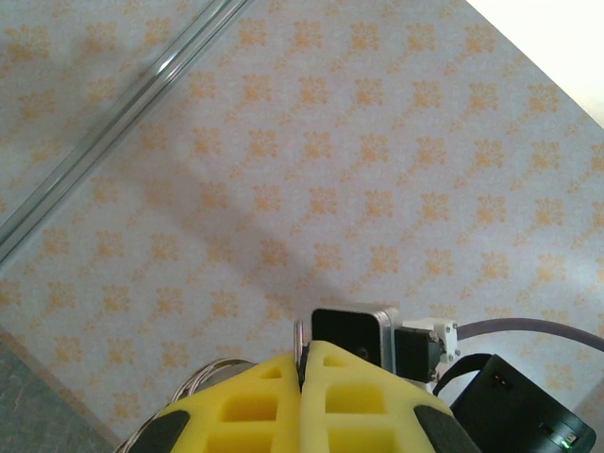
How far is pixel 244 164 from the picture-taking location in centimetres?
63.2

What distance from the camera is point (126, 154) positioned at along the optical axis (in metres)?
0.631

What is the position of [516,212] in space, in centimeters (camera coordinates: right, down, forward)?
(36.9, -2.5, 62.0)

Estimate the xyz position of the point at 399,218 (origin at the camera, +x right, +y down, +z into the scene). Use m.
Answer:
(0.173, -0.015, 0.628)

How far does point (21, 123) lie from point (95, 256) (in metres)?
0.244

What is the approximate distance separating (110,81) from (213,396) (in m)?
0.602

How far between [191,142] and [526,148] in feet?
1.846

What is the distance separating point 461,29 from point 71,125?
2.106 ft

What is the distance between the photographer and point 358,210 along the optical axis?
2.066 feet

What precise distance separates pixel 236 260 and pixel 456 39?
52.4 centimetres

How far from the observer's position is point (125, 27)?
497 millimetres

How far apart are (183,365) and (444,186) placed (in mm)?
541

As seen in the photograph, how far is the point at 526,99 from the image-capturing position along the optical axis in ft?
2.000

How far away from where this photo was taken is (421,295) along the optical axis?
0.632 metres

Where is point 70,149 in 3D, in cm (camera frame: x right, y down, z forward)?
(-36.8, -12.6, 59.6)

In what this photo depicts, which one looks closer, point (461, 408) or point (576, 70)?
point (461, 408)

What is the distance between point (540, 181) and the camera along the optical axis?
615mm

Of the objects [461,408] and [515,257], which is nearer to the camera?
[461,408]

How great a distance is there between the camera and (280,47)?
624 millimetres

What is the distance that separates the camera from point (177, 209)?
63.5 cm

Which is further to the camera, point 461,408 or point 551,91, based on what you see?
point 551,91
